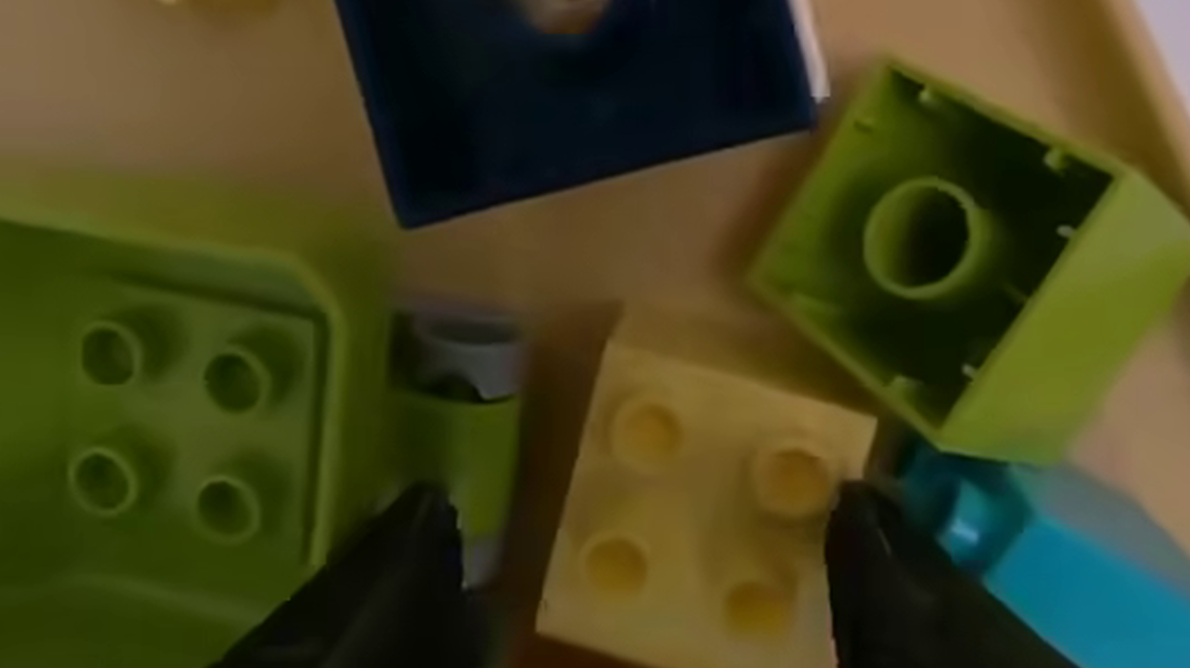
If a sheet slid horizontally across the camera's lens and covered the green block at (975,250) before the pale yellow four-stud block at (705,509), which side did it come in from, left or right?
right

If a finger tracing straight across the picture must touch the green block at (975,250) before the pale yellow four-stud block at (705,509), does it start from the right or left?
right

For a narrow frame that holds only half the photo, left or right, which half should go in so the cyan block at (1110,588) is excluded?
left

